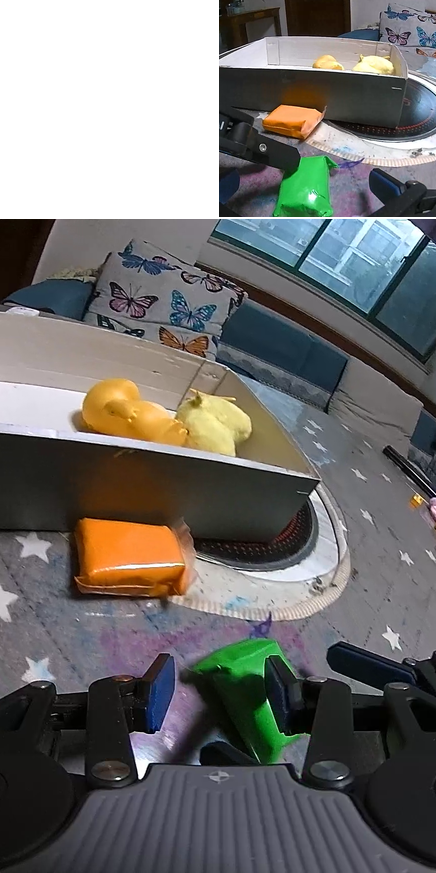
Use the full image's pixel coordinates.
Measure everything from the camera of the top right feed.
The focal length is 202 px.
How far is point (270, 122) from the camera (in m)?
0.24
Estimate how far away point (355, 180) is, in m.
0.18
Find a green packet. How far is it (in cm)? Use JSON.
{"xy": [304, 193], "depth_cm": 13.2}
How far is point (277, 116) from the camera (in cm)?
24.3
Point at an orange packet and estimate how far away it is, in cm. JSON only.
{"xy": [291, 121], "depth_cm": 23.0}
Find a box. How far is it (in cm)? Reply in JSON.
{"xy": [304, 90], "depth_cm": 25.2}
